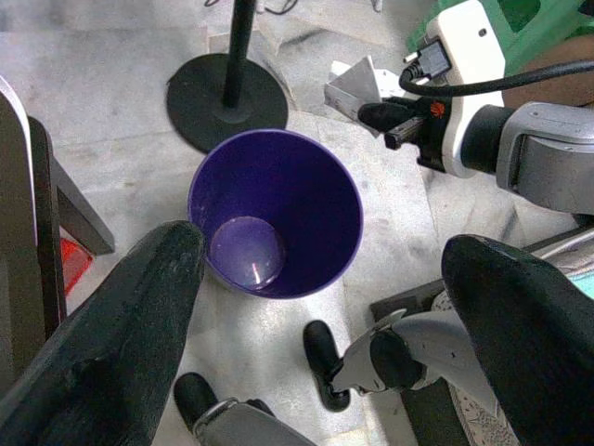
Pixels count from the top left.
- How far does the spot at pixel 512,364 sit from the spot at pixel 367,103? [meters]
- around 0.269m
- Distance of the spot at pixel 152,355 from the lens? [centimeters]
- around 7.0cm
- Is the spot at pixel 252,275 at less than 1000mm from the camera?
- yes
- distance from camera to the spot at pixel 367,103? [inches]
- around 12.3in
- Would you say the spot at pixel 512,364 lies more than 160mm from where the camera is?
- no
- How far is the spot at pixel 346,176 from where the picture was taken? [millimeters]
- around 611mm
